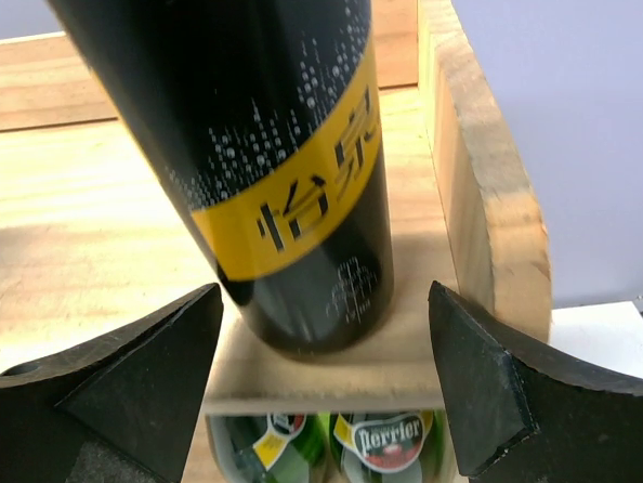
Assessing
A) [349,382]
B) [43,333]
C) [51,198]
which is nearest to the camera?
[349,382]

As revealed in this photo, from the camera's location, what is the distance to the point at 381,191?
0.110m

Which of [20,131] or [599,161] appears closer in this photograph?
[20,131]

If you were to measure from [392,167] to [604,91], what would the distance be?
29.2 cm

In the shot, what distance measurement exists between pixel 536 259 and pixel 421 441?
0.494ft

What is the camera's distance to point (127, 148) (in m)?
0.253

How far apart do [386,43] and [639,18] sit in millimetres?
241

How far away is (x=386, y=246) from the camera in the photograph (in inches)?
5.05

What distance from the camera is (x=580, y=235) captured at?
0.508 m

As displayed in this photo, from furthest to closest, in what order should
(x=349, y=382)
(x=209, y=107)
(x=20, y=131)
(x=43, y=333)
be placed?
(x=20, y=131)
(x=43, y=333)
(x=349, y=382)
(x=209, y=107)

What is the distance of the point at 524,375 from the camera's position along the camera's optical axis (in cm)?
7.3

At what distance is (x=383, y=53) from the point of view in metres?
0.241

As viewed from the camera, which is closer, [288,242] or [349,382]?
[288,242]

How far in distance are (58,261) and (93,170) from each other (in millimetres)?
67

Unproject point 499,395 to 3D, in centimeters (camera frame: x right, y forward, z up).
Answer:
(3.5, 8.3, -3.1)

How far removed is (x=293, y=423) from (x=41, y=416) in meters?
0.193

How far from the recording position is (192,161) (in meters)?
0.080

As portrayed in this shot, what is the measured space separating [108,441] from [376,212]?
0.249 ft

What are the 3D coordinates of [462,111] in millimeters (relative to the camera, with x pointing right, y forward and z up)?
(49, 144, 45)

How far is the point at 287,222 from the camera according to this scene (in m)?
0.093

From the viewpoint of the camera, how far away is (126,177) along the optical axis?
23.5 centimetres

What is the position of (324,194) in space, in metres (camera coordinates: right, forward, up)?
(0.001, 0.091, 0.010)

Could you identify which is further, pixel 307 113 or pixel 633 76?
pixel 633 76
